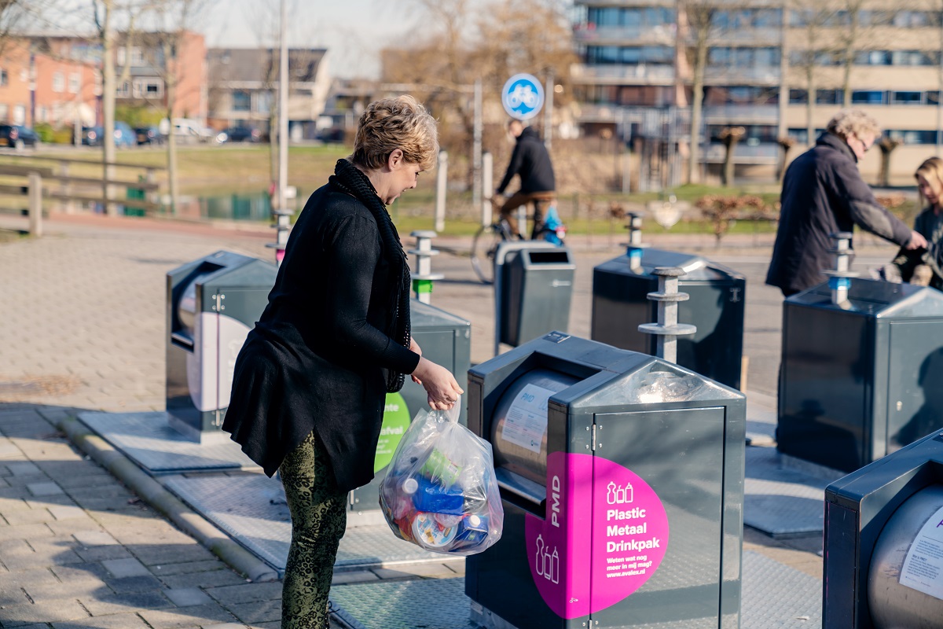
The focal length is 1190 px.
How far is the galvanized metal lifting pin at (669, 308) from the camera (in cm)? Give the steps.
Opposite edges: (683, 269), (659, 357)
True size ≈ 33.4 cm
Apparent size = sqrt((683 - 659)^2 + (357 - 269)^2) = 91 px
Depth = focal length * true size / apparent size = 1190 * 33.4 / 91 = 436.8 cm
